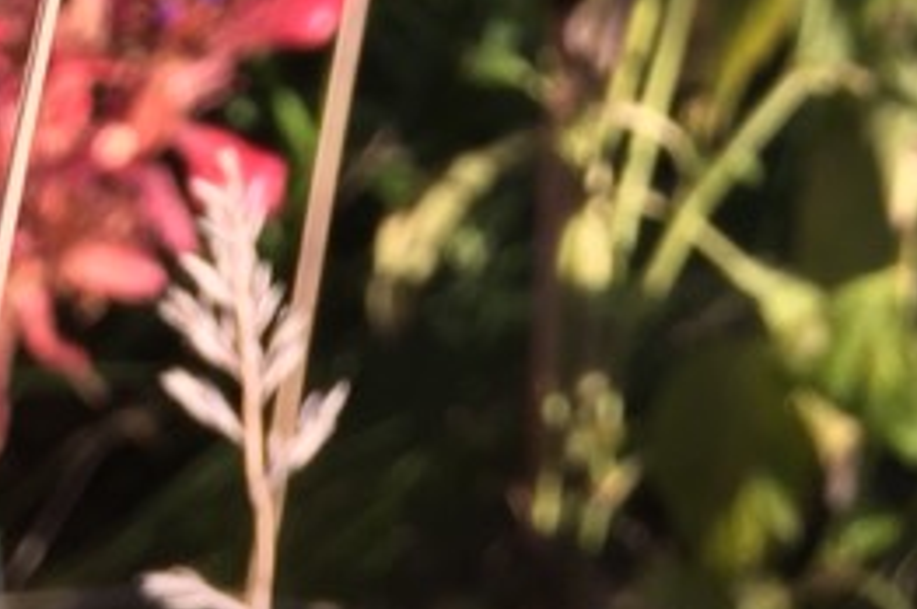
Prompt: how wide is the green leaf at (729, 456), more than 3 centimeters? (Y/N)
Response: Y

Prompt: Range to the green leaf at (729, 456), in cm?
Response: 165 centimeters

